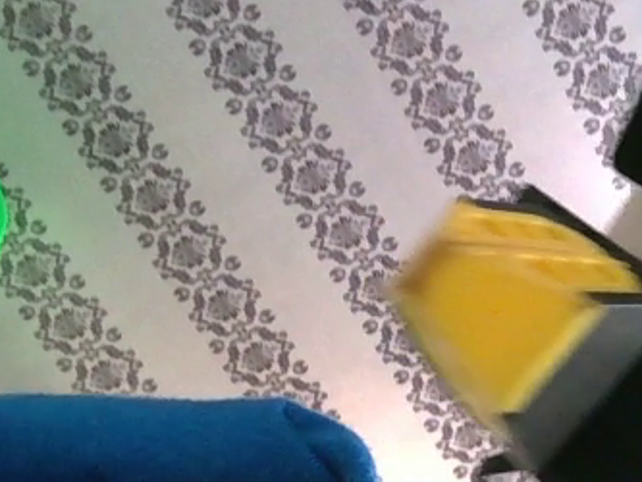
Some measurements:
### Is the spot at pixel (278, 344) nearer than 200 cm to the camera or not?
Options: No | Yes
Yes

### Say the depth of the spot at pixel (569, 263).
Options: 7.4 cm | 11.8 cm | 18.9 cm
18.9 cm

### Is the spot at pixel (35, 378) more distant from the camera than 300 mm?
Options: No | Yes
Yes

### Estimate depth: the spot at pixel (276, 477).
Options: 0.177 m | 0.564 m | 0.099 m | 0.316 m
0.099 m

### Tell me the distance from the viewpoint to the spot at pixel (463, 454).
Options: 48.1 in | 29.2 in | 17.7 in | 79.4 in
29.2 in

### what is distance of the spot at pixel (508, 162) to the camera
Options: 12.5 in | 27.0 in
27.0 in

